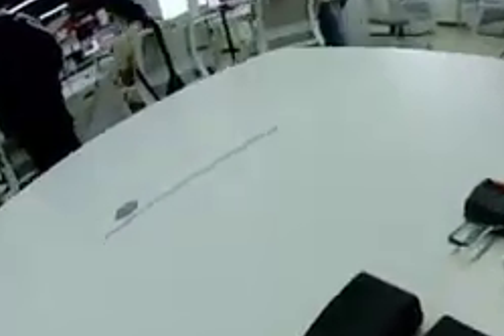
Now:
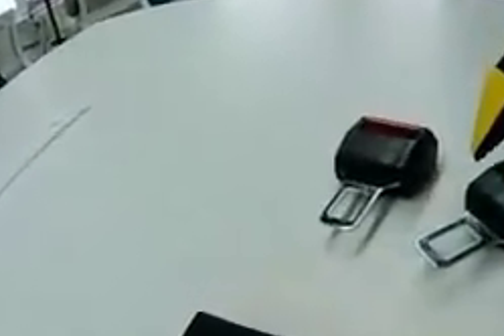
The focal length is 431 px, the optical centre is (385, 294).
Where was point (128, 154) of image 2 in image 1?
[314, 170]
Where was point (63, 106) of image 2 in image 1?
[256, 119]
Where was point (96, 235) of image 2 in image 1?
[286, 220]
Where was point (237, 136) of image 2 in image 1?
[399, 174]
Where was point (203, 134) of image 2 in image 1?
[374, 168]
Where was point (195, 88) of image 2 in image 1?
[369, 130]
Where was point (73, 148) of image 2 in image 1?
[268, 155]
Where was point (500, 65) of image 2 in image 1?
moved
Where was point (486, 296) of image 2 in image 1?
out of view
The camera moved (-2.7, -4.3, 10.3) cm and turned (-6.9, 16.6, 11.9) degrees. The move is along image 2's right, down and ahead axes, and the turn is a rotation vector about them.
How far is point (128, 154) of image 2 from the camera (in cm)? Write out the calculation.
Same point in image 1: (314, 170)
Lens distortion: too large to triangulate
Depth ≈ 28.2 cm
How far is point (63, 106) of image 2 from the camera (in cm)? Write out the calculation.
Same point in image 1: (256, 119)
Lens distortion: too large to triangulate
Depth ≈ 36.3 cm
